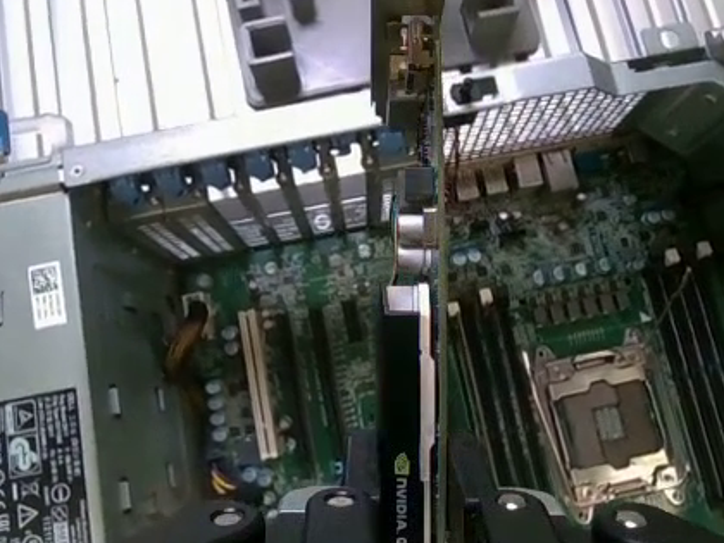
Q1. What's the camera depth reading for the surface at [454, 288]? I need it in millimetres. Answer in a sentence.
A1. From the lens, the surface at [454, 288] is about 413 millimeters away.

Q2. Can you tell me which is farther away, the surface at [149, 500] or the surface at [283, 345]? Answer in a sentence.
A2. Comparing the surface at [283, 345] and the surface at [149, 500], the more distant object is the surface at [283, 345].

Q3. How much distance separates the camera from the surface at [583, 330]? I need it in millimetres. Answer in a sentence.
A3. The estimated depth of the surface at [583, 330] from the camera is 411 millimeters.

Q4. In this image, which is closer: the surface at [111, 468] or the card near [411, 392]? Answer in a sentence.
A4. From the camera's viewpoint, the closer of the surface at [111, 468] and the card near [411, 392] is the card near [411, 392].

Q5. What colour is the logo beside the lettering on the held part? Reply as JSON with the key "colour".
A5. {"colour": "green"}

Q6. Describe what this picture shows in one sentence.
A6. A gripper holds an NVIDIA graphics card edge-on above the open case of a desktop computer, with the motherboard, expansion slots and processor socket visible below.

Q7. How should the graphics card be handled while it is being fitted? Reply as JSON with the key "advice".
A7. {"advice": "Hold it by its edges or cover, avoid touching the contacts, line it up with a matching slot while the power is off, and press it in straight and evenly."}

